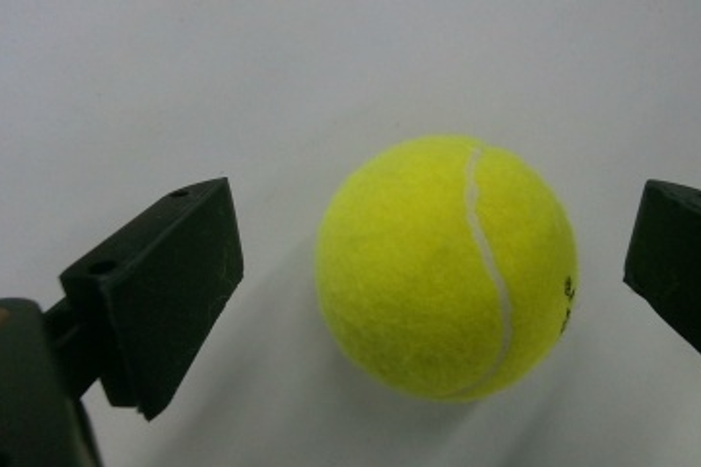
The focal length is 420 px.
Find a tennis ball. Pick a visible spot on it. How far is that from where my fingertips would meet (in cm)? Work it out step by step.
Where the fingertips would meet: pixel (425, 215), depth ≈ 10.8 cm
Tennis ball: pixel (444, 250), depth ≈ 7.9 cm
Ahead = object depth − fingertip depth = 7.9 − 10.8 = -2.9 cm
Right of the fingertips ≈ 0.2 cm
Down from the fingertips ≈ 0.8 cm
Total distance = √(ahead² + right² + down²) = √((-2.9)² + 0.2² + 0.8²) = 3.0 cm
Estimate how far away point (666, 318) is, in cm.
8.5
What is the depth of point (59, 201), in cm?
13.1
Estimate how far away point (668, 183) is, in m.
0.087
